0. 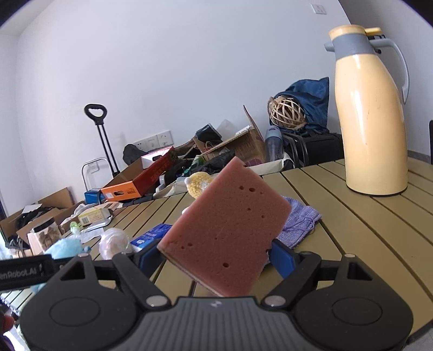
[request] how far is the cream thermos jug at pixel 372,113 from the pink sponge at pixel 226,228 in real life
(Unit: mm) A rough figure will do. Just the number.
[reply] 305
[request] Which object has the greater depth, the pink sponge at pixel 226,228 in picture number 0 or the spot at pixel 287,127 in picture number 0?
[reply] spot at pixel 287,127 in picture number 0
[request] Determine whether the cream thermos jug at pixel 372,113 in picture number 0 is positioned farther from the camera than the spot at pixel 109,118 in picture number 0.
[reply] Nope.
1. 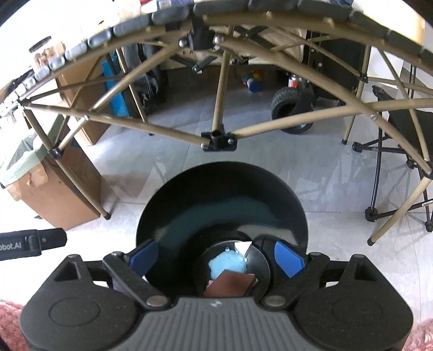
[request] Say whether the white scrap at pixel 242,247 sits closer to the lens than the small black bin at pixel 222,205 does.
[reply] Nope.
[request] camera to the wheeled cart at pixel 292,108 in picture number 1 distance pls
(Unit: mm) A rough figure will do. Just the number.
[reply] 648
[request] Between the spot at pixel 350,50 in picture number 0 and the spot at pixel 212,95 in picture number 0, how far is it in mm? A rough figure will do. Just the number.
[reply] 921
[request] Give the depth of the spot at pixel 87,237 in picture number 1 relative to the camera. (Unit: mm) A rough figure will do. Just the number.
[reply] 567
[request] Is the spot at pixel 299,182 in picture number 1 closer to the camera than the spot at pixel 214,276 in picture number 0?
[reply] Nope.
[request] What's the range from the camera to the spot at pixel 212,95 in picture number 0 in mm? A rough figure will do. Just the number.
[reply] 1044
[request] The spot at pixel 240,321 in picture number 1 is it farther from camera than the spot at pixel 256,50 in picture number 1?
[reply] Nope.
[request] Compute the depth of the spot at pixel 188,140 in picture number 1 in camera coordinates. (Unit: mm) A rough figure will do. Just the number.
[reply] 272
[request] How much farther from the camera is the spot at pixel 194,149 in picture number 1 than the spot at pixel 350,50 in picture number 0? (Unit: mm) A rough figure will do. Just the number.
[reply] 516
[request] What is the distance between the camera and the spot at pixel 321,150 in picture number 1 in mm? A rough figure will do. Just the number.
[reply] 662
